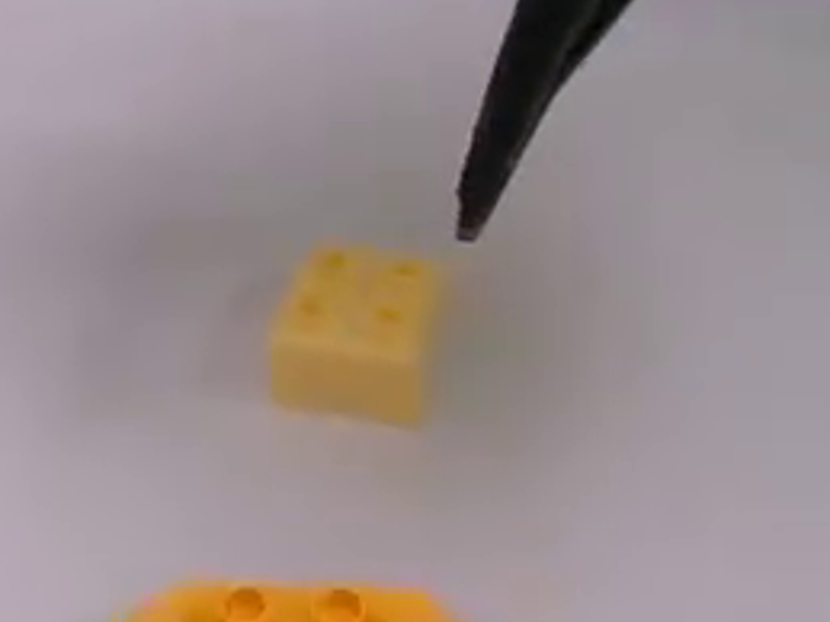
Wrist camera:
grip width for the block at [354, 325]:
3.4cm
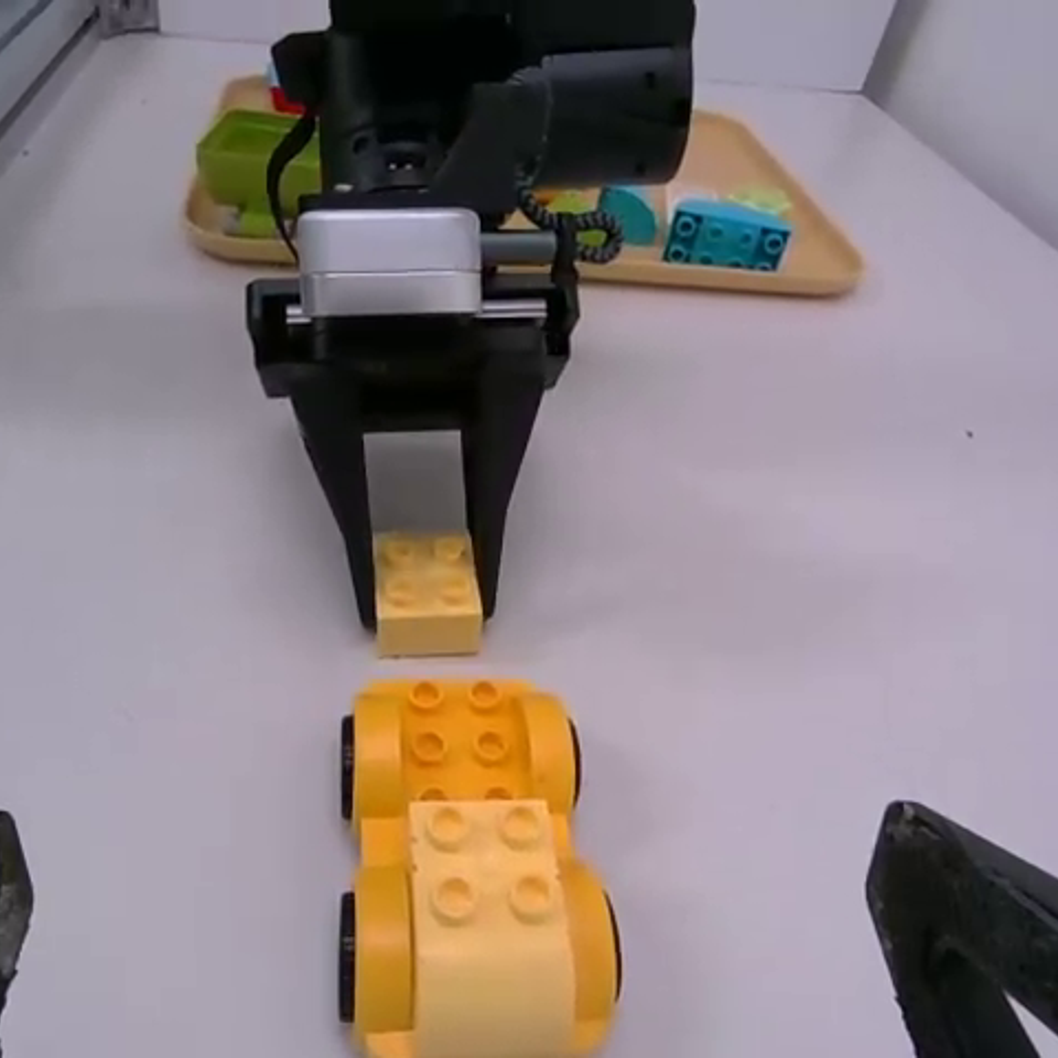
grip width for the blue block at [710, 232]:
3.2cm
